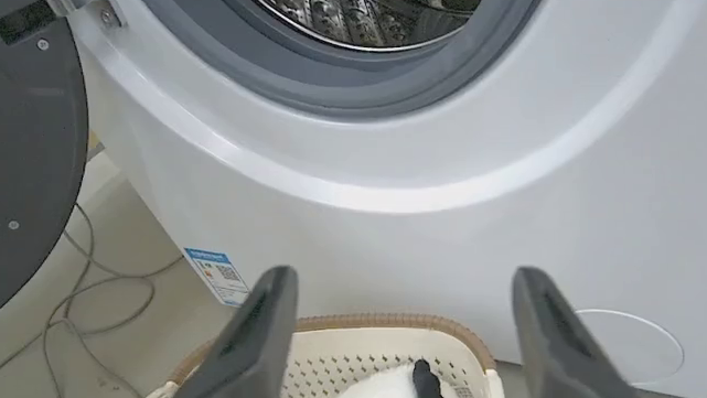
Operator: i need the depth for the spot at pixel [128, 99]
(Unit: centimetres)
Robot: Looking through the camera, the spot at pixel [128, 99] is about 51.3 cm away.
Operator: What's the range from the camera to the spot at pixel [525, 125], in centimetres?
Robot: The camera sees the spot at pixel [525, 125] at a depth of 36.5 cm.
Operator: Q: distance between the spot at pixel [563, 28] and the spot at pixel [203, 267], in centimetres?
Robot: A string stretched from the spot at pixel [563, 28] to the spot at pixel [203, 267] would measure 51.3 cm.
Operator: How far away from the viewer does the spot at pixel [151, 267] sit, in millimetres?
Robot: The estimated depth of the spot at pixel [151, 267] from the camera is 932 mm.
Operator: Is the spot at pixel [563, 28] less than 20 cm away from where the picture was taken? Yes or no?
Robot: no
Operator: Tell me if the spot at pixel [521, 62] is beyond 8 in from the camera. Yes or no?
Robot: yes
